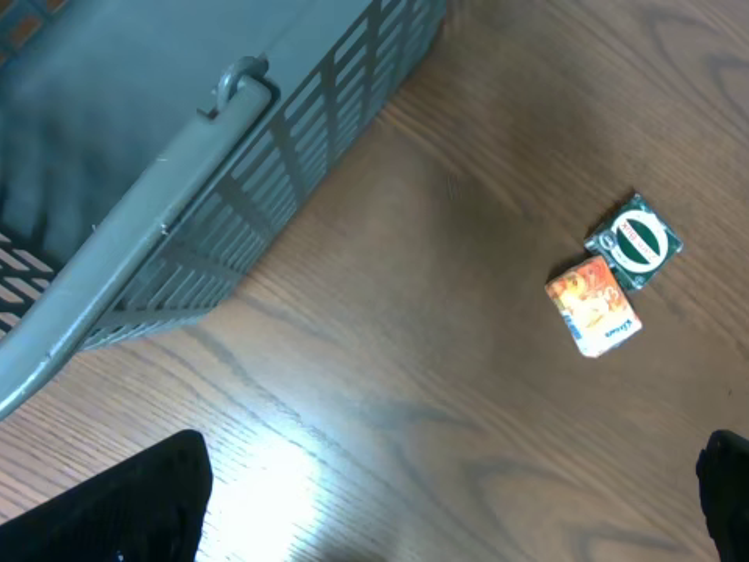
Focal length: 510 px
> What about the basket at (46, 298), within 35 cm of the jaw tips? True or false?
true
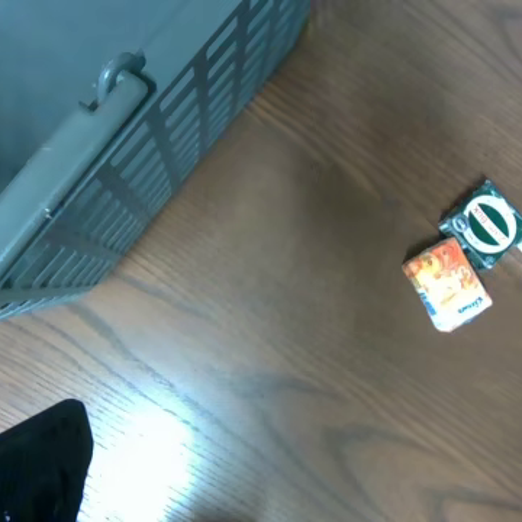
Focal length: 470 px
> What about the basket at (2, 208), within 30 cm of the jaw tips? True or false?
true
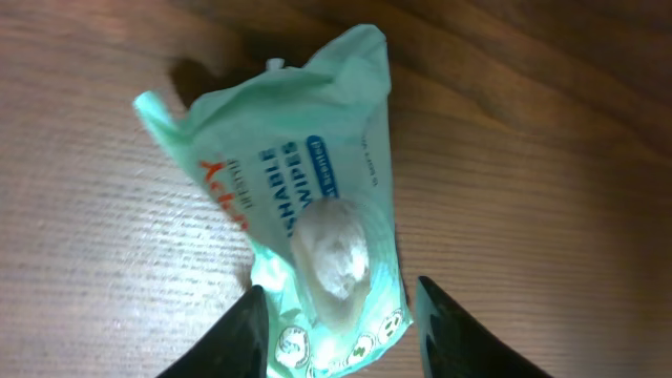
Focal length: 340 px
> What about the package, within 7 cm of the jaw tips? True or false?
true
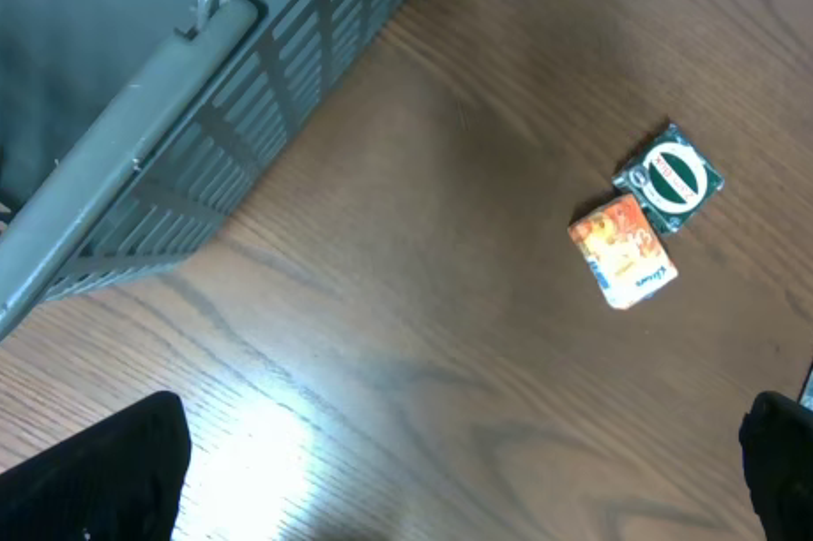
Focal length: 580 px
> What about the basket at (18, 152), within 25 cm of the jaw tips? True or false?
false
